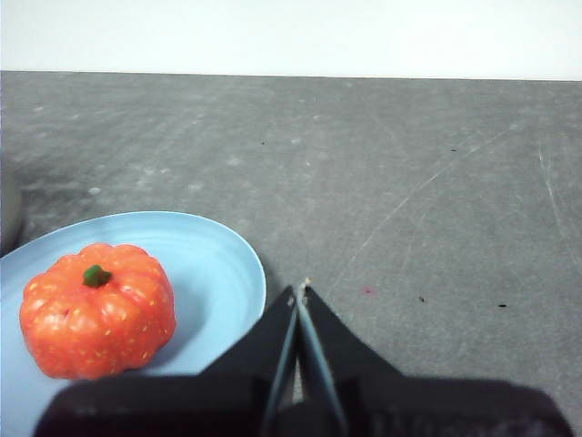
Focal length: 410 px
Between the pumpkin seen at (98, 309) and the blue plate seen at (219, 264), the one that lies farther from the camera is the blue plate.
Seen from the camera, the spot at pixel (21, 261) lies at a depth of 29.7 centimetres.
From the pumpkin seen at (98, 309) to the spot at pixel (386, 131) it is 40.7 centimetres.
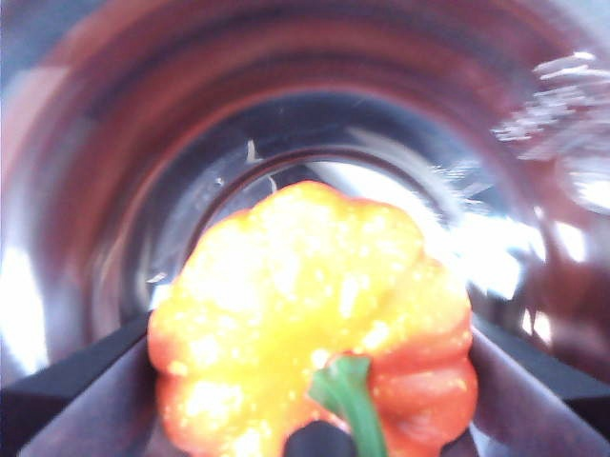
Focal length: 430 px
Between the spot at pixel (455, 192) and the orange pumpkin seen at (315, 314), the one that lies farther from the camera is the spot at pixel (455, 192).
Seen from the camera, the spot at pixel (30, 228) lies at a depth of 13.8 centimetres.
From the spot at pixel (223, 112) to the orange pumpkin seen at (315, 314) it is 11.3 centimetres.
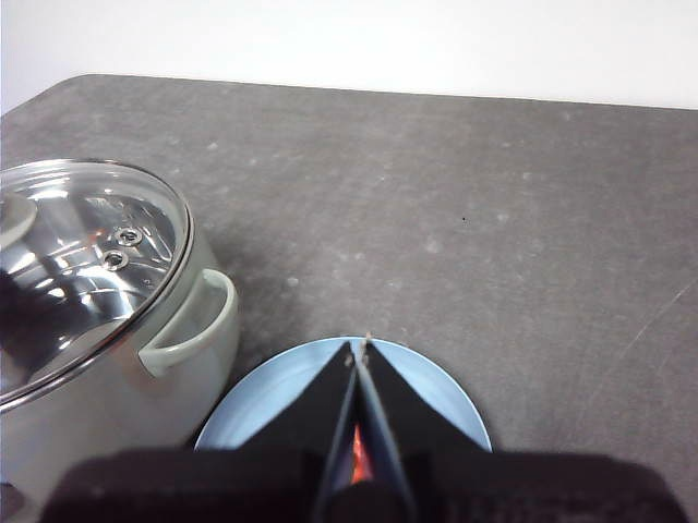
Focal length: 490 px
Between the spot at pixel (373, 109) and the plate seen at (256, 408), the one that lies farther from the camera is the spot at pixel (373, 109).
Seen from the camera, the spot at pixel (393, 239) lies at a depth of 51.3 centimetres.
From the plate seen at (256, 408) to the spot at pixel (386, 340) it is 11.9 centimetres.
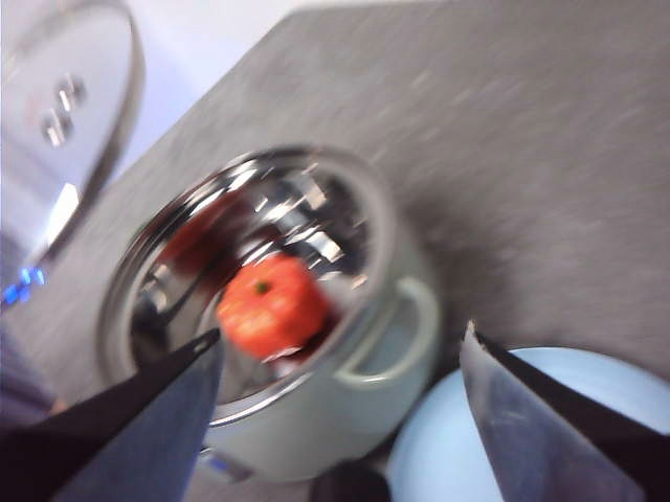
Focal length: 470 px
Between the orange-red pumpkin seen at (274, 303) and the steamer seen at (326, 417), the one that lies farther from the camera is the orange-red pumpkin.
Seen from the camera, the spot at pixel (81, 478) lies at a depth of 6.8 centimetres.
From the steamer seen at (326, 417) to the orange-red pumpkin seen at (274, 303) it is 9.3 centimetres.
